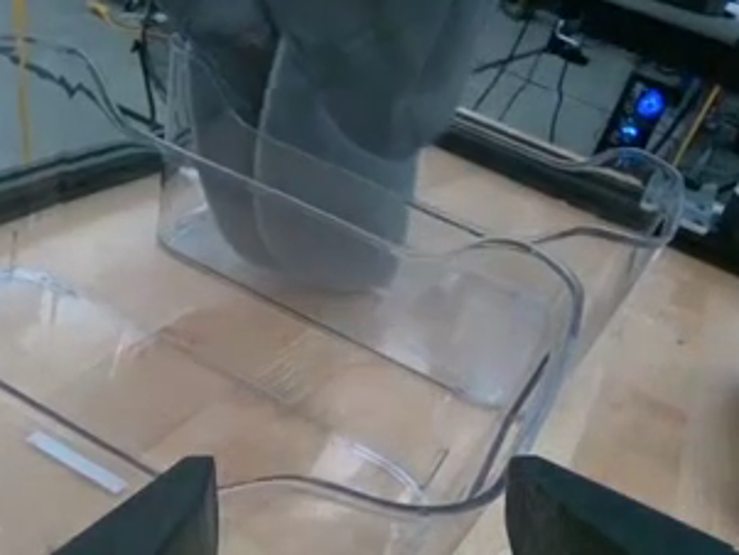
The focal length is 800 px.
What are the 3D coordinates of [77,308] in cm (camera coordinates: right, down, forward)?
(-13.6, 1.4, 35.6)

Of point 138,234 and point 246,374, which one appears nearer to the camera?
point 246,374

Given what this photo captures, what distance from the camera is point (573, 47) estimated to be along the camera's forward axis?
1.238 meters

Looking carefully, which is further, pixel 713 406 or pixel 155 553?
pixel 713 406

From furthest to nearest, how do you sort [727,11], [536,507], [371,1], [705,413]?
[727,11] → [705,413] → [371,1] → [536,507]

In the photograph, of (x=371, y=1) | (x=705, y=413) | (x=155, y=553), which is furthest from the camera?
(x=705, y=413)

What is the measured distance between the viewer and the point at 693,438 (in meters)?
0.432

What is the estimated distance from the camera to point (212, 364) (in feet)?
1.158

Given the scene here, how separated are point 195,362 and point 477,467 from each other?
0.133 metres

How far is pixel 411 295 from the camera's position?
46.5cm

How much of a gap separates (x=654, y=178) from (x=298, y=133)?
503 millimetres

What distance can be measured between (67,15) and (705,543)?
3.882 metres

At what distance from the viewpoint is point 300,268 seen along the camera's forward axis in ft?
1.395

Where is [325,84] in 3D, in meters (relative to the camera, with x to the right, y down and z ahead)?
(-0.021, -0.084, 0.358)

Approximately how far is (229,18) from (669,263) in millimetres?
448

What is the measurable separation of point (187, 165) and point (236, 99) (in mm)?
57

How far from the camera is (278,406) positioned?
0.341 metres

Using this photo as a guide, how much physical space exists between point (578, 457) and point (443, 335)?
0.331 ft

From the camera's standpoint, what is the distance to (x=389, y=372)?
394 millimetres

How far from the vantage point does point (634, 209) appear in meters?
0.731

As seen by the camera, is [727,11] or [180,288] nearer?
[180,288]

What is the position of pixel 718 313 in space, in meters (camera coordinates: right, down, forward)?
(0.250, 0.027, 0.605)

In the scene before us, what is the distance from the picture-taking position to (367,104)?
366 mm
